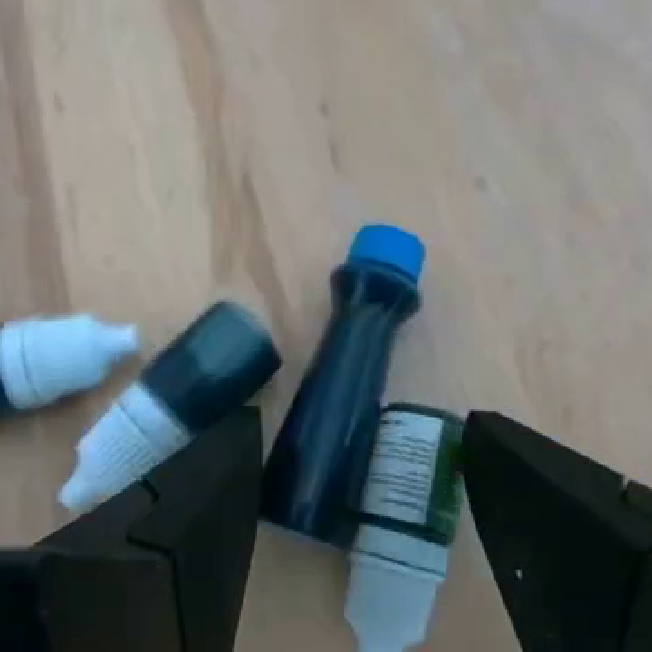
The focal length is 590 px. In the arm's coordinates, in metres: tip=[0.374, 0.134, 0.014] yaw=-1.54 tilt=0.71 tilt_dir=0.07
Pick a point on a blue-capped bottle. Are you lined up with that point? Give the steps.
Blue-capped bottle: at (345, 392)
Spot straight below the gripper: (359, 427)
Gap right in the picture ≈ -0.003 m
Gap up in the picture ≈ 0.006 m
Picture right, in the arm's axes = (cos(yaw), sin(yaw)) = (cos(-1.54), sin(-1.54)) = (0.031, -1.000)
Picture up, in the arm's axes = (-sin(yaw), cos(yaw)) = (1.000, 0.031)
Move = gap right * picture right + gap up * picture up = -0.003 * (0.031, -1.000) + 0.006 * (1.000, 0.031) = (0.006, 0.003) m
New position = tip + move = (0.374, 0.134) + (0.006, 0.003) = (0.380, 0.137) m
Distance to move = sqrt(0.006^2 + 0.003^2) = 0.007 m
Lined up (within 0.02 m)? 0.007 < 0.02, so yes
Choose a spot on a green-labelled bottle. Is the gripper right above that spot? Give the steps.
Green-labelled bottle: at (406, 498)
Spot straight below the gripper: (359, 427)
Gap right in the picture ≈ 0.008 m
Gap up in the picture ≈ -0.013 m
Picture right, in the arm's axes = (cos(yaw), sin(yaw)) = (cos(-1.54), sin(-1.54)) = (0.031, -1.000)
Picture up, in the arm's axes = (-sin(yaw), cos(yaw)) = (1.000, 0.031)
Move = gap right * picture right + gap up * picture up = 0.008 * (0.031, -1.000) + (-0.013) * (1.000, 0.031) = (-0.013, -0.008) m
New position = tip + move = (0.374, 0.134) + (-0.013, -0.008) = (0.361, 0.126) m
Distance to move = sqrt((-0.013)^2 + (-0.008)^2) = 0.015 m
Lined up (within 0.02 m)? 0.015 < 0.02, so yes
